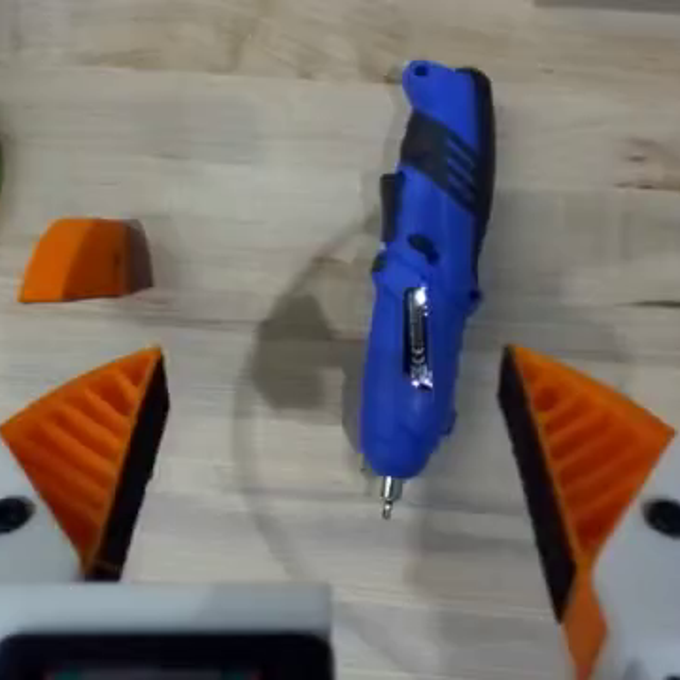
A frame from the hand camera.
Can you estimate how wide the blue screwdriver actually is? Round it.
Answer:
5 centimetres.
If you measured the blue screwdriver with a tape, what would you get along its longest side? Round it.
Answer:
20 centimetres.
